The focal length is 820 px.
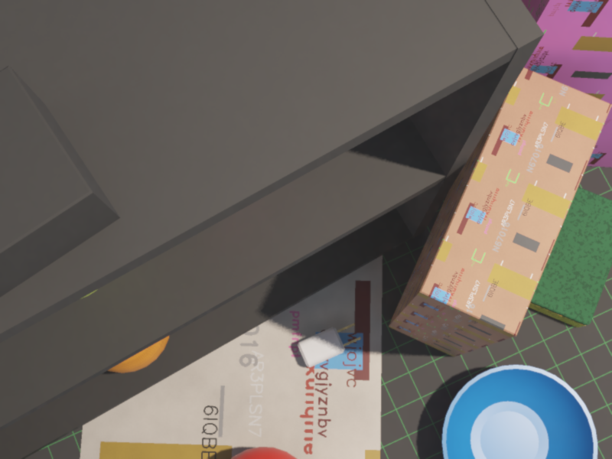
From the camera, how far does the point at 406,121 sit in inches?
20.84

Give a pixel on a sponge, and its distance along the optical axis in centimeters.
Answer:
(577, 262), 68.8 centimeters

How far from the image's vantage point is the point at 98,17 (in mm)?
339

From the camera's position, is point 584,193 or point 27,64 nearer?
point 27,64

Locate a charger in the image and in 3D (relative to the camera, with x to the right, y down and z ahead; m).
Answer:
[323, 346], at (0.014, 0.098, 0.687)

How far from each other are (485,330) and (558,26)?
0.187 m

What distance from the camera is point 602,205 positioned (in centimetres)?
69.7

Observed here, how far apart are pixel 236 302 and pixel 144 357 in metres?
0.096

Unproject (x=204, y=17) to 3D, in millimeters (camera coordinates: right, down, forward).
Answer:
(-42, -87, 338)

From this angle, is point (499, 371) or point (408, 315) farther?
point (499, 371)

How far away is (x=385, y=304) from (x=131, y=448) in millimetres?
247

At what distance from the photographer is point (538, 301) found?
2.236ft

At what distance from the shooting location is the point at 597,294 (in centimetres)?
68.2

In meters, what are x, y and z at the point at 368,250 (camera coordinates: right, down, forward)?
(0.054, 0.018, 0.707)

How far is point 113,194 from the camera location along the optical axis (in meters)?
0.324

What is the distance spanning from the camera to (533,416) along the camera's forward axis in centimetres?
68.5

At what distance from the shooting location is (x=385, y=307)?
710 mm

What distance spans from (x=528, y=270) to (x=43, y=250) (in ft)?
0.962

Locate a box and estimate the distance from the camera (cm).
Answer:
(501,218), 49.2 cm

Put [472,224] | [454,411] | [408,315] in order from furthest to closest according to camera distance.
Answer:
[454,411], [408,315], [472,224]
